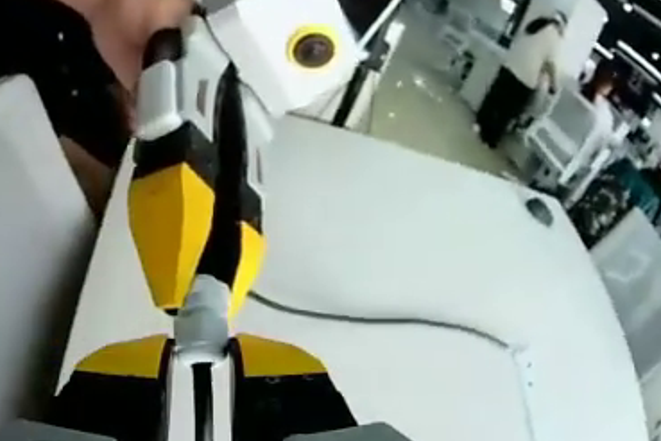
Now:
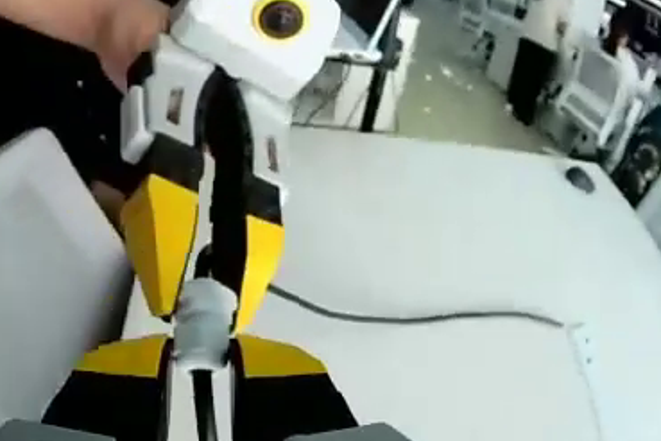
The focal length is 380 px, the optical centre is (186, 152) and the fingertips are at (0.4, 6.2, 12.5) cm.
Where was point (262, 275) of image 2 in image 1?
[247, 278]
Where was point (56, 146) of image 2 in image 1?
[35, 96]
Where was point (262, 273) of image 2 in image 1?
[248, 276]
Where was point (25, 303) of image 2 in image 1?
out of view
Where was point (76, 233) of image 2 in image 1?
[43, 189]
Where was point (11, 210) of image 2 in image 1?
out of view
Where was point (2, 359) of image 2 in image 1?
out of view
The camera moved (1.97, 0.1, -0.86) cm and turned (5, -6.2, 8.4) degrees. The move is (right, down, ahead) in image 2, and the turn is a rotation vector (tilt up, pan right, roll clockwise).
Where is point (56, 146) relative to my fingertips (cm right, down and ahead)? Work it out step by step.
In image 1: (35, 96)
Lens distortion: too large to triangulate
Depth ≈ 34.8 cm
Right of the camera ≈ -12.5 cm
Down from the camera ≈ -0.6 cm
Offset = (right, down, depth) - fingertips = (-12.5, -0.6, 34.8) - (0.4, 6.2, 12.5) = (-12.9, -6.8, 22.3) cm
Would closing now pinch that exact spot? no
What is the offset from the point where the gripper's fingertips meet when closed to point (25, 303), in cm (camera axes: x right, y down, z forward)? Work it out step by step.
In image 1: out of view, so can't triangulate
Depth ≈ 28.7 cm
Right of the camera ≈ -13.8 cm
Down from the camera ≈ 13.0 cm
Offset = (right, down, depth) - fingertips = (-13.8, 13.0, 28.7) - (0.4, 6.2, 12.5) = (-14.2, 6.8, 16.2) cm
Would closing now pinch that exact spot? no
